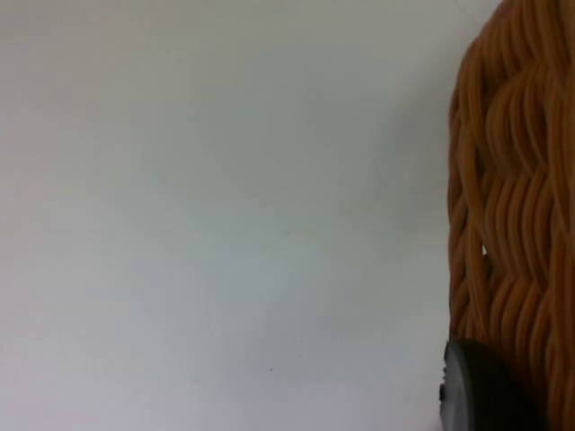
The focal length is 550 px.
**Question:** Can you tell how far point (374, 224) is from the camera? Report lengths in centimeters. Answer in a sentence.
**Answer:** It's 34.5cm away.

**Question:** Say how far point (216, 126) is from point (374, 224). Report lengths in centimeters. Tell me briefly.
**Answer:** Just about 11.6cm.

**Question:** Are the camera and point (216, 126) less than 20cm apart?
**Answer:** no

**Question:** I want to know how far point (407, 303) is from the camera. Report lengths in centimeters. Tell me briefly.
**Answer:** Around 35.6cm.

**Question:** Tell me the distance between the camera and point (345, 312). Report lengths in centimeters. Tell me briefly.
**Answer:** 33.7cm from the camera.

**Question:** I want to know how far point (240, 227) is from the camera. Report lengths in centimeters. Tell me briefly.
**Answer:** About 30.7cm from the camera.

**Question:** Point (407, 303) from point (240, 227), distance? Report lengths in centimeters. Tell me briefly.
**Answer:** Close to 12.5cm.

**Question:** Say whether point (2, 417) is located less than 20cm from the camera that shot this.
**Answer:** no

